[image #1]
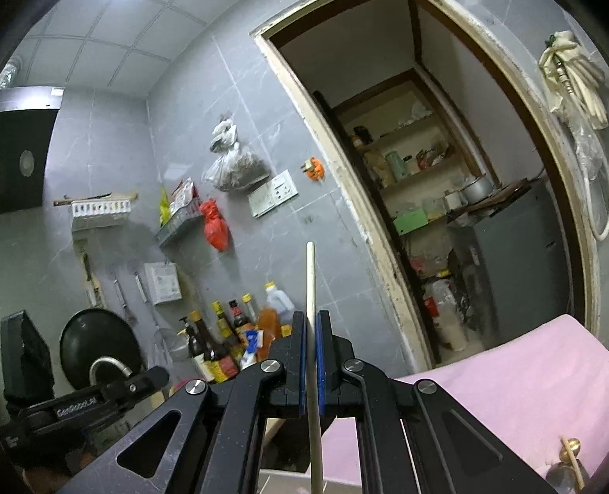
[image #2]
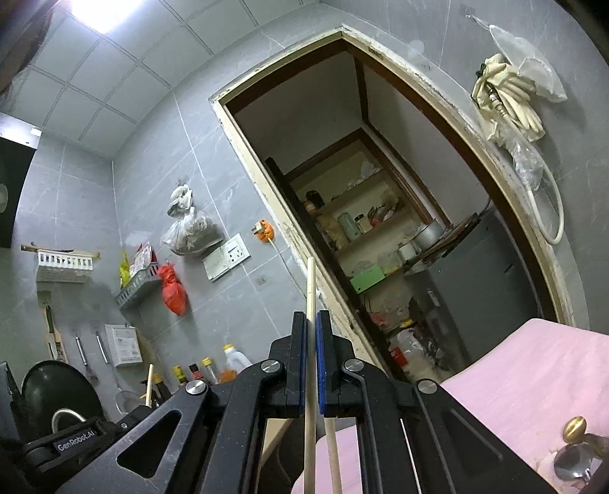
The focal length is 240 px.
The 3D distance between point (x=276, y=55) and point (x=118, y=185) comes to 1082 mm.
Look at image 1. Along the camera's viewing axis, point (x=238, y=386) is 62 mm out.
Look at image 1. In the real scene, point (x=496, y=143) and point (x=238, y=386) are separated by 1664 mm, point to point.
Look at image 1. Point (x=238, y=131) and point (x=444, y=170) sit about 1649 mm from each other.
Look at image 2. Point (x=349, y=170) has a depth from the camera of 2118 mm.
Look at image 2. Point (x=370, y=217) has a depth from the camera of 1987 mm.
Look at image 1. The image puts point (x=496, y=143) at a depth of 1010 mm.
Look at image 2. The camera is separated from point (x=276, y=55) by 858 mm.
